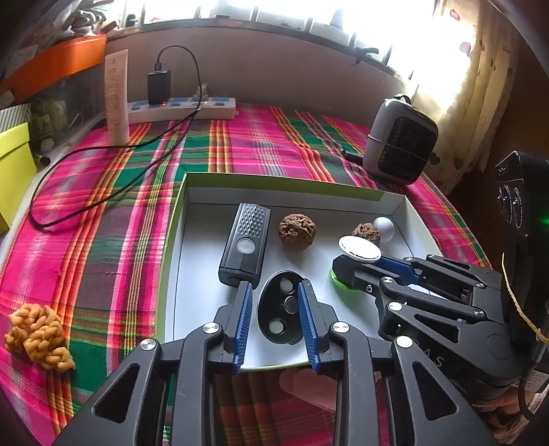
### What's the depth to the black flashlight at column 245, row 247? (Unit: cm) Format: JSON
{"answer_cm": 14.0}

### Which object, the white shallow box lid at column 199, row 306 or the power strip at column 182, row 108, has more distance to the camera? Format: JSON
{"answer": "power strip"}

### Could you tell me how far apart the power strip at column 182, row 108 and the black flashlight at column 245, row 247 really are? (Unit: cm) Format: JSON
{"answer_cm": 31.2}

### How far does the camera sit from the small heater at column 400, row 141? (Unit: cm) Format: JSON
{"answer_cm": 24.8}

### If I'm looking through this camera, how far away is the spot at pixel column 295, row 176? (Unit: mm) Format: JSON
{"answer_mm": 250}

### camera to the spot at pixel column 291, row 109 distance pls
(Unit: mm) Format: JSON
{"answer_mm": 460}

